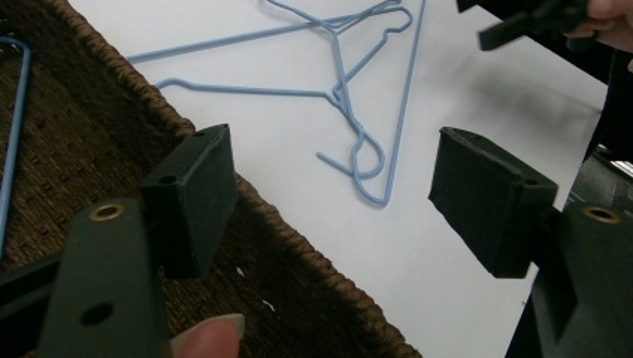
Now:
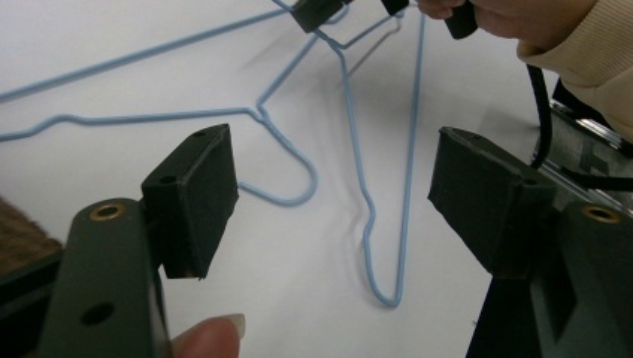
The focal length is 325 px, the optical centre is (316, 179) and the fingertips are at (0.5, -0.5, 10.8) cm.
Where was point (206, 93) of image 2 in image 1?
[290, 76]
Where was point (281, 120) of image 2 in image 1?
[354, 105]
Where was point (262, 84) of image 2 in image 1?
[337, 74]
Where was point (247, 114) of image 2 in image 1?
[324, 97]
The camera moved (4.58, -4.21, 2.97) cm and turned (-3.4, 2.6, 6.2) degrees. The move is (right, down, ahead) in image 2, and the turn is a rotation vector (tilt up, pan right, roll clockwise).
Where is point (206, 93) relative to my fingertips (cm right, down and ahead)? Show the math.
Match in image 1: (290, 76)
Lens distortion: small
Without the rotation = (290, 76) rotated by (3.4, -2.6, -6.2) degrees = (262, 58)
Shift in x = 262 - 206 = 56 px
Pixels from centre = 262 - 316 = -54 px
Depth = (focal length * move right - pixels from centre * move ahead) / shift = (325 * 4.58 - (-54) * 2.97) / 56 = (1488.5 - (-160.38)) / 56 = 1648.88 / 56 = 29.4 cm
Right of the camera = (x - centre x) * depth / focal length = (206 - 316) * 29.4 / 325 = -10.0 cm
Down from the camera = (y - centre y) * depth / focal length = (93 - 179) * 29.4 / 325 = -7.8 cm
Offset = (right, down, depth) - fingertips = (-10.0, -7.8, 29.4) - (0.5, -0.5, 10.8) = (-10.5, -7.3, 18.6) cm
Would the fingertips close on that exact spot? no
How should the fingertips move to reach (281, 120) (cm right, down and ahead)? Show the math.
Match in image 1: (354, 105)
Lens distortion: small
Without the rotation = (354, 105) rotated by (3.4, -2.6, -6.2) degrees = (330, 82)
Shift in x = 330 - 281 = 49 px
Pixels from centre = 330 - 316 = 14 px
Depth = (focal length * move right - pixels from centre * move ahead) / shift = (325 * 4.58 - 14 * 2.97) / 49 = (1488.5 - 41.58) / 49 = 1446.92 / 49 = 29.5 cm
Right of the camera = (x - centre x) * depth / focal length = (281 - 316) * 29.5 / 325 = -3.2 cm
Down from the camera = (y - centre y) * depth / focal length = (120 - 179) * 29.5 / 325 = -5.4 cm
Offset = (right, down, depth) - fingertips = (-3.2, -5.4, 29.5) - (0.5, -0.5, 10.8) = (-3.7, -4.9, 18.7) cm
Would the fingertips close on that exact spot? no
